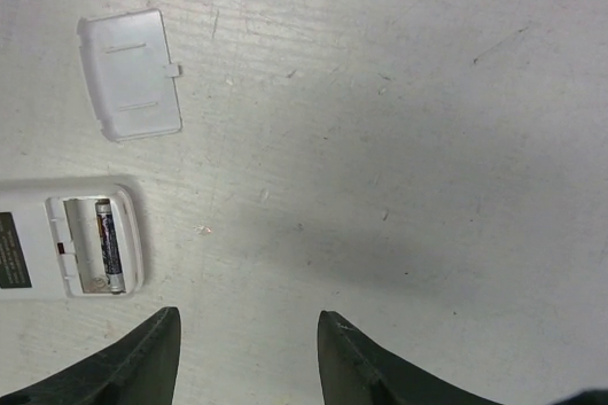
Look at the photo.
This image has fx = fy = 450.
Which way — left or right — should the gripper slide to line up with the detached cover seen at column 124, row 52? left
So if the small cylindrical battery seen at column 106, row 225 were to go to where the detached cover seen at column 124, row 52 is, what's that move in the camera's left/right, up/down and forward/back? right 1.2 cm, up 7.1 cm, back 1.5 cm
